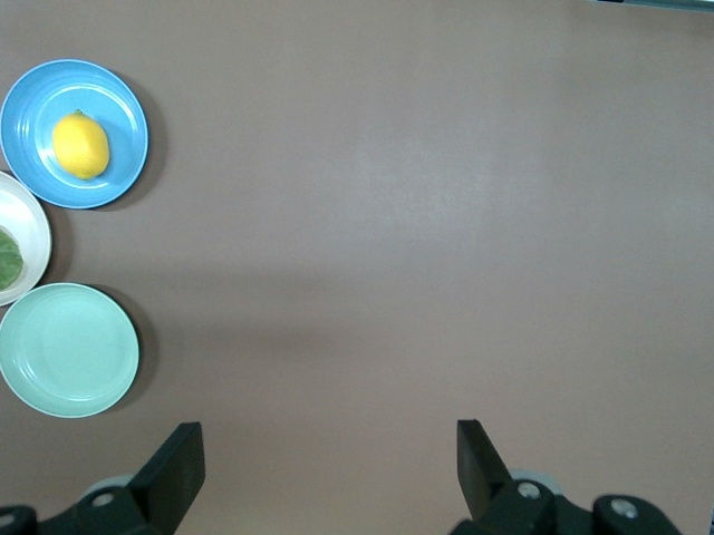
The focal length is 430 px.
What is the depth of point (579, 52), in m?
0.61
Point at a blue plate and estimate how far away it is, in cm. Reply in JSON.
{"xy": [35, 100], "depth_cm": 59.1}
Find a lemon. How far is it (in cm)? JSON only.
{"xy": [81, 145], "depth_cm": 54.7}
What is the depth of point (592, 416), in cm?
66.7
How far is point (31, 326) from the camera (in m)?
0.62
